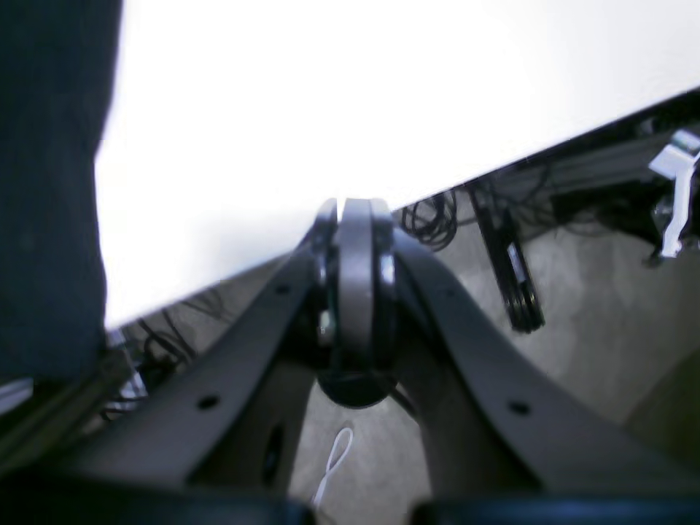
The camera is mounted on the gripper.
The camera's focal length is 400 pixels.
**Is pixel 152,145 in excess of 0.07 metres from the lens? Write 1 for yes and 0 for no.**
1

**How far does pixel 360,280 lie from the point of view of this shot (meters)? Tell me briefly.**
0.089 metres from the camera.

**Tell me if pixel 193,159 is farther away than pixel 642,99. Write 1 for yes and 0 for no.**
0

